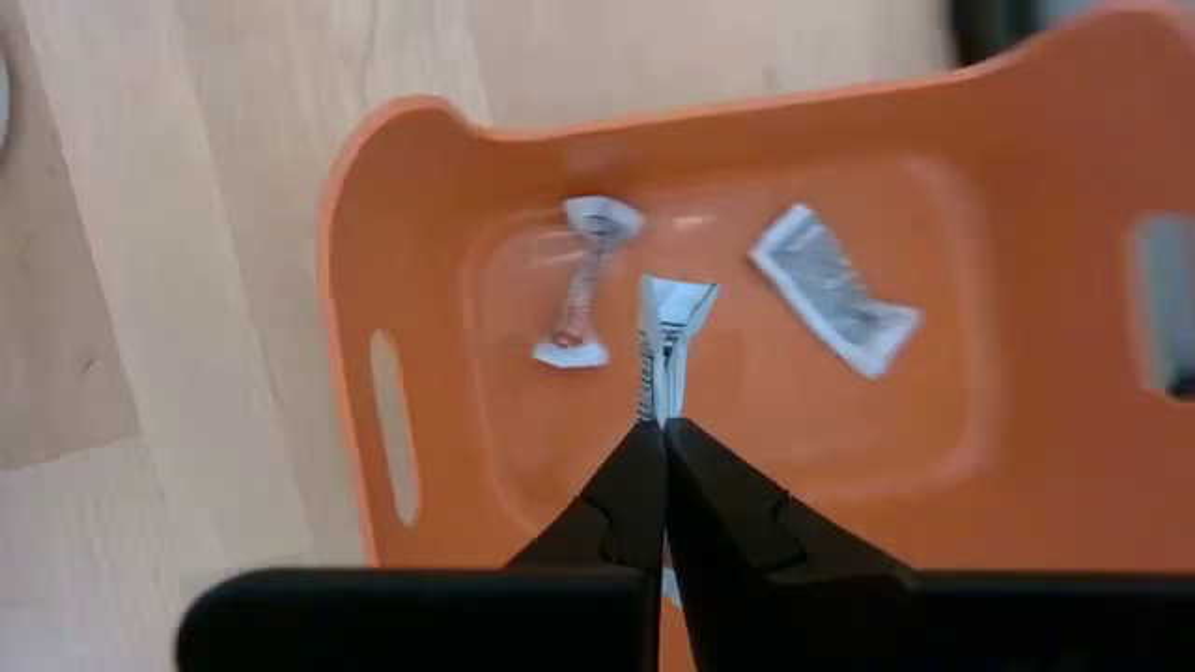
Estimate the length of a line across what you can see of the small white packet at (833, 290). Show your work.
Physical size ~ 6.0 cm
Endpoints: (768, 228), (896, 350)
Apparent size = sqrt((896 - 768)**2 + (350 - 228)**2) = 177 px
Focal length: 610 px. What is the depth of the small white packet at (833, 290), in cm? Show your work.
Distance from the camera = focal length * physical size / apparent size = 610 * 6.0 / 177 = 20.7 cm
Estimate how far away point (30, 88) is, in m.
0.195
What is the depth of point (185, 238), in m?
0.199
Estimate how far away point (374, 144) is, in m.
0.129
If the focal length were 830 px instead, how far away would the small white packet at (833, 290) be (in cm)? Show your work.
Distance from the camera = focal length * physical size / apparent size = 830 * 6.0 / 177 = 28.1 cm
